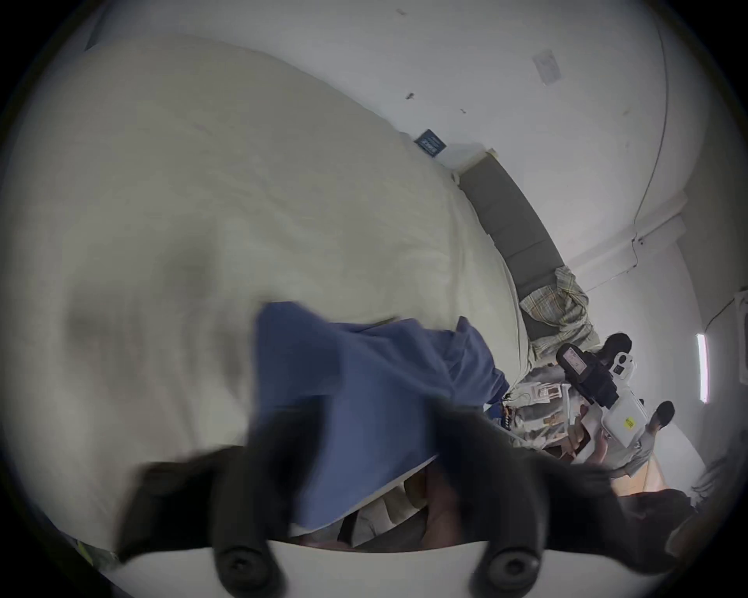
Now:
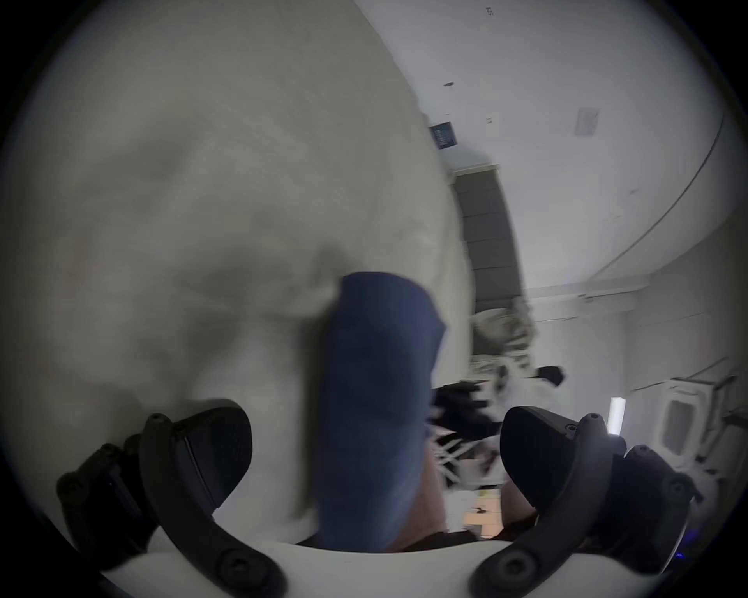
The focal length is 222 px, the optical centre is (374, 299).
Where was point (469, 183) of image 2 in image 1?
[473, 177]
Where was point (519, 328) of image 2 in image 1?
[568, 299]
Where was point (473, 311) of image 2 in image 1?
[519, 298]
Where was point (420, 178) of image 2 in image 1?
[404, 205]
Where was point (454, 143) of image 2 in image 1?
[442, 146]
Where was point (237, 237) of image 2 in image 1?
[255, 312]
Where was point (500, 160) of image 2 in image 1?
[490, 144]
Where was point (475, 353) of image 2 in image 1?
[532, 339]
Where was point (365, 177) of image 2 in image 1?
[334, 239]
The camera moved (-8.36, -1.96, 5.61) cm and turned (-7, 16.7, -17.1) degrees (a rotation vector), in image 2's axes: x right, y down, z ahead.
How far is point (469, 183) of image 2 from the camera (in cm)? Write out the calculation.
Match in image 1: (473, 177)
Lens distortion: too large to triangulate
Depth ~ 111.1 cm
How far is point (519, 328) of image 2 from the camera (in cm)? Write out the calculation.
Match in image 1: (568, 299)
Lens distortion: too large to triangulate
Depth ~ 83.4 cm
